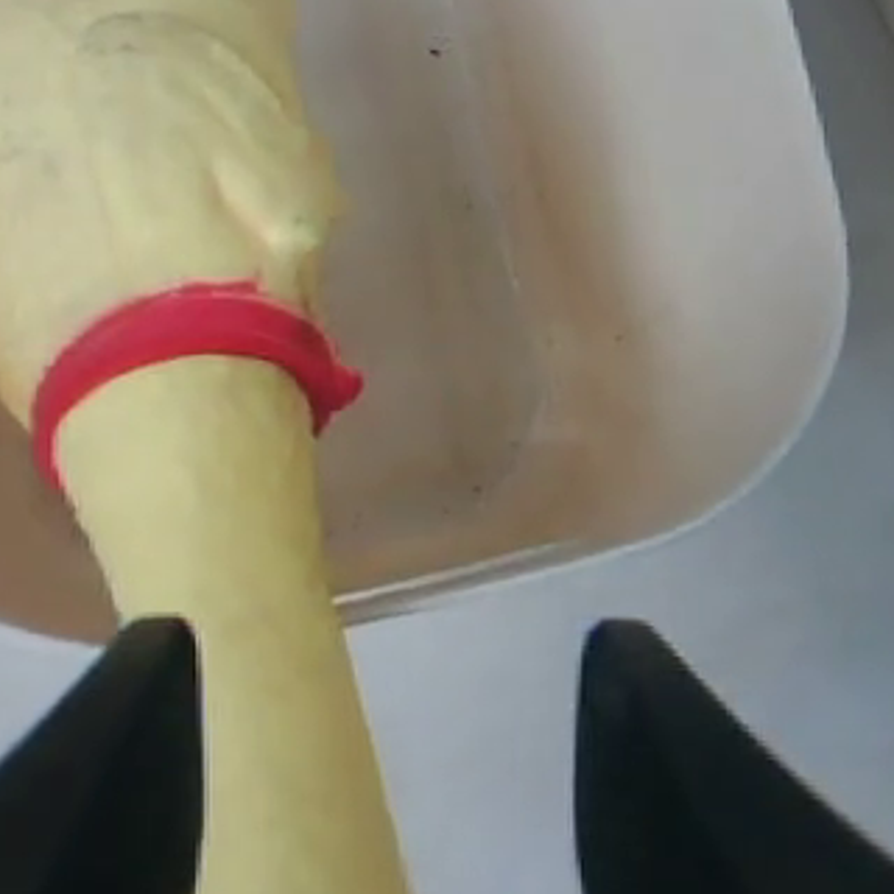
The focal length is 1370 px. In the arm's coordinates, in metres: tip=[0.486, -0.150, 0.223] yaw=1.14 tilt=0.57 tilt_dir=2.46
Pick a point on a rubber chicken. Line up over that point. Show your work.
Rubber chicken: pixel (110, 160)
Where the gripper would land: (313, 678)
Offset right in the picture ≈ -0.031 m
Offset up in the picture ≈ 0.082 m
Picture right, in the arm's axes = (cos(yaw), sin(yaw)) = (cos(1.14), sin(1.14)) = (0.418, 0.909)
Picture up, in the arm's axes = (-sin(yaw), cos(yaw)) = (-0.909, 0.418)
Move = offset right · picture right + offset up · picture up = -0.031 · (0.418, 0.909) + 0.082 · (-0.909, 0.418) = (-0.087, 0.006) m
Goal = tip + move = (0.486, -0.150) + (-0.087, 0.006) = (0.399, -0.144) m
Distance to move = √((-0.087)² + 0.006²) = 0.087 m
Already lined up (within 0.02 m)? 0.087 ≥ 0.02, so no
